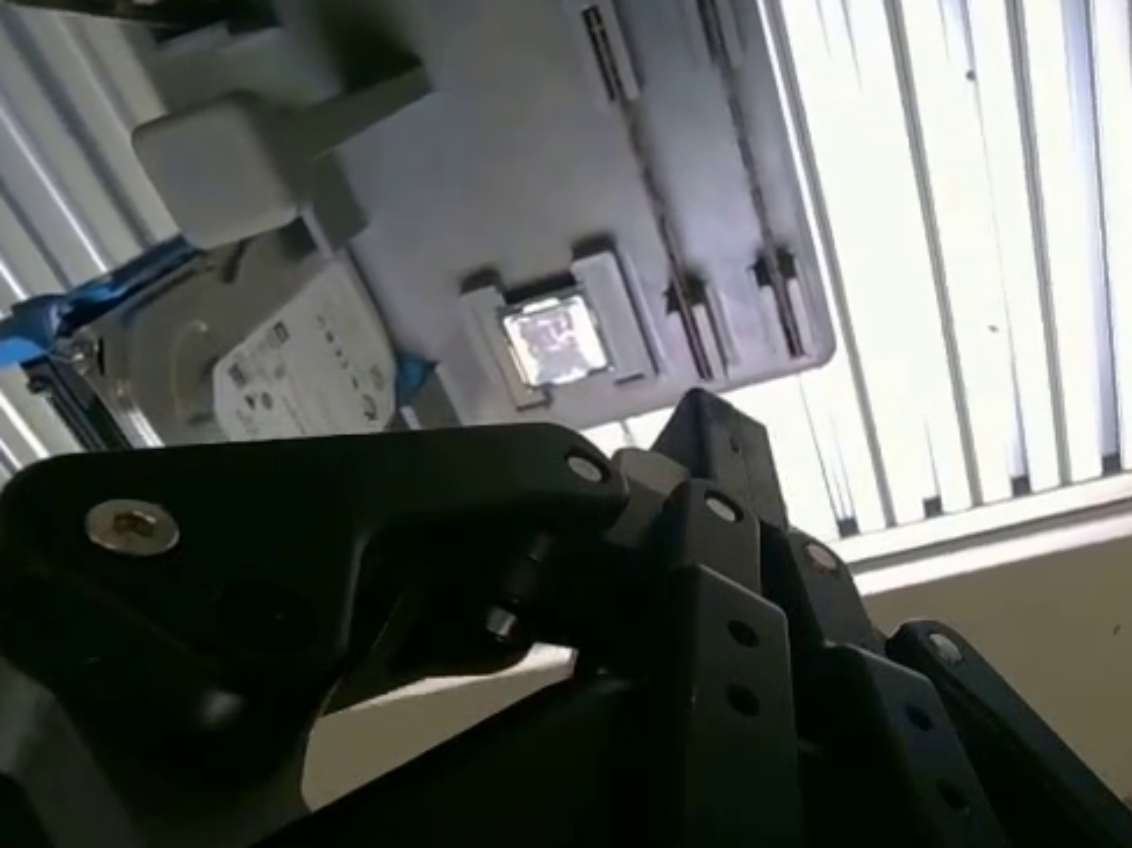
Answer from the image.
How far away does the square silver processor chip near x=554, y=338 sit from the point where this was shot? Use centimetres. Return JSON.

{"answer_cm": 35.7}

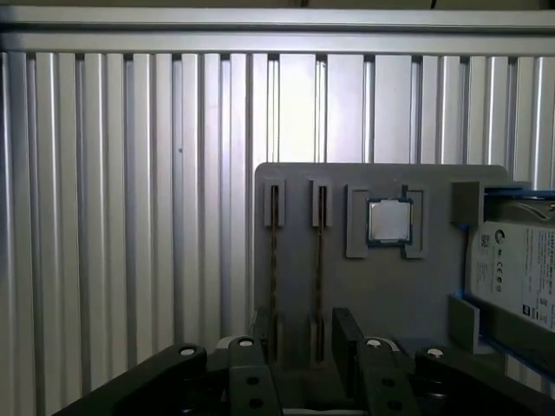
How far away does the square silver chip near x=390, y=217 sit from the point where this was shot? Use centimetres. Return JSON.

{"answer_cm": 26.5}

